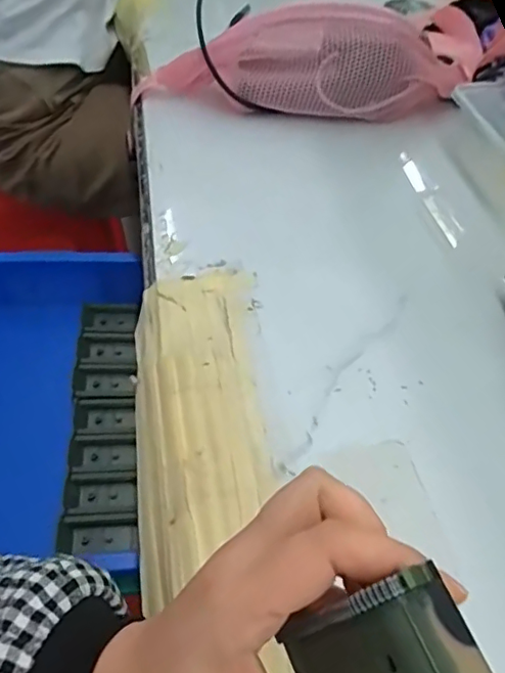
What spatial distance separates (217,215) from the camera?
478 mm

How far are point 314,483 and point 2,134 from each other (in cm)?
74.4

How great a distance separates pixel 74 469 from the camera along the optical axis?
55.8cm

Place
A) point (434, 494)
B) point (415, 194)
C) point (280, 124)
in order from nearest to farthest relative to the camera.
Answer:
1. point (434, 494)
2. point (415, 194)
3. point (280, 124)

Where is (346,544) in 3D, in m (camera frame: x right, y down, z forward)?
(0.030, 0.066, 0.180)

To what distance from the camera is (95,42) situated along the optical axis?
757mm

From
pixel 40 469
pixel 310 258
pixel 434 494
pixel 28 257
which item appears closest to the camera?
pixel 434 494

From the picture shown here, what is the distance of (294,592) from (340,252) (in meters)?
0.327

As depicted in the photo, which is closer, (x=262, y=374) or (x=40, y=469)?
(x=262, y=374)

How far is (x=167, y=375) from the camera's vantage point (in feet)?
1.206

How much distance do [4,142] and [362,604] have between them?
0.793 meters

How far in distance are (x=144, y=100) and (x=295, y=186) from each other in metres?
0.195

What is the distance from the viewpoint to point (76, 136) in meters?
0.784

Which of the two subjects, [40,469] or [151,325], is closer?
[151,325]

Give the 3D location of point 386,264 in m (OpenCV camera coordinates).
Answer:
(0.106, -0.057, 0.456)

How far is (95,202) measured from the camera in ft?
2.653

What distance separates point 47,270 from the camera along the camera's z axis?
0.674 metres

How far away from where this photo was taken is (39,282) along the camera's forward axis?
0.681 meters

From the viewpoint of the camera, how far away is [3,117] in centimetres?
75.4

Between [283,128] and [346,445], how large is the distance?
1.151 feet

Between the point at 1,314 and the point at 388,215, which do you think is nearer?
the point at 388,215

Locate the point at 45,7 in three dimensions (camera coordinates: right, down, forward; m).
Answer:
(-0.256, -0.405, 0.714)

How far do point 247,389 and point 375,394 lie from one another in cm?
8.5
